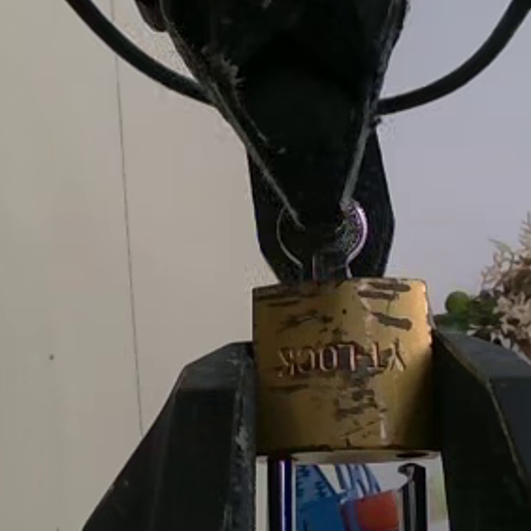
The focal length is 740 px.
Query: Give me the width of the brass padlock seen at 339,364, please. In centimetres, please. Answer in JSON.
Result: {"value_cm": 2.2}
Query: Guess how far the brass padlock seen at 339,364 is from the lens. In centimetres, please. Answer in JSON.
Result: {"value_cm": 9.3}
